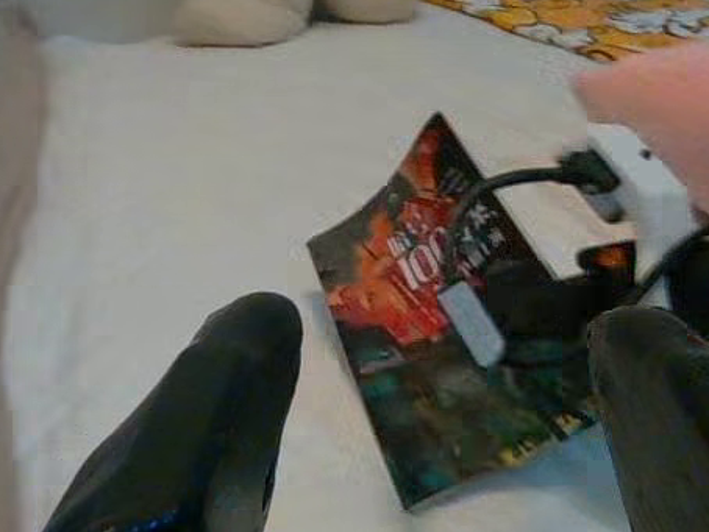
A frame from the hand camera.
Input: distance camera the orange patterned cloth at [651, 8]
(A) 1.21 m (B) 0.74 m
Output: (A) 1.21 m
Input: Compare the depth of the spot at [605, 114] and the spot at [572, 47]. Which is farther?
(A) the spot at [605, 114] (B) the spot at [572, 47]
Output: (B) the spot at [572, 47]
Input: Please report the distance between the lens and the spot at [406, 64].
(A) 4.50 m (B) 0.95 m (C) 2.07 m
Output: (B) 0.95 m
Input: What distance is the spot at [2, 234] from the camera at?
(A) 0.57 m (B) 0.30 m
Output: (A) 0.57 m
Input: Need depth of the spot at [539, 42] from the camera.
(A) 0.65 m (B) 1.04 m
Output: (B) 1.04 m
Input: Less than 1.3 m between the lens and the spot at [227, 244]?
(A) No (B) Yes
Output: (B) Yes
Input: how far apart the spot at [438, 482] and the orange patterned cloth at [651, 8]
(A) 1.92 m (B) 1.21 m
Output: (B) 1.21 m
